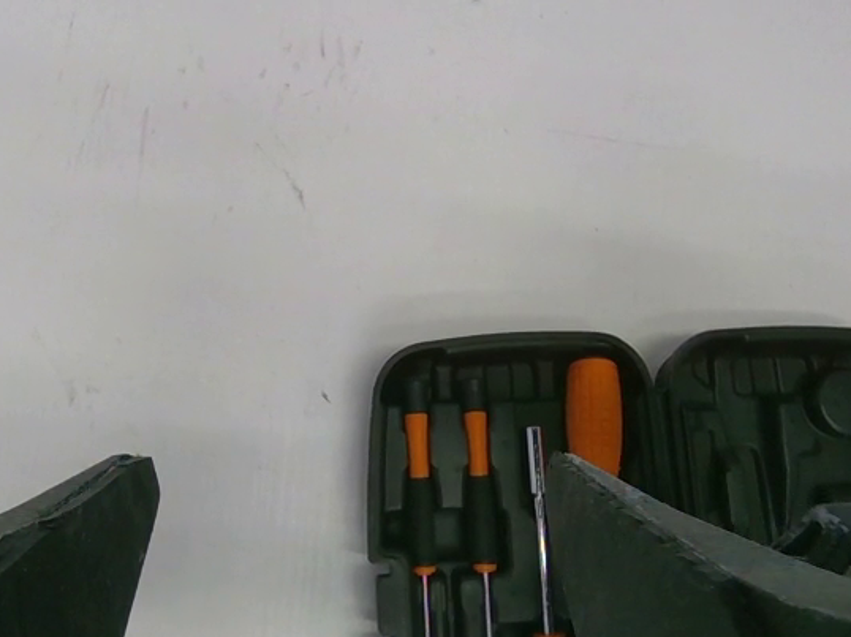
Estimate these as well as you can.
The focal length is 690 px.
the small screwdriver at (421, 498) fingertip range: 19.8 centimeters.
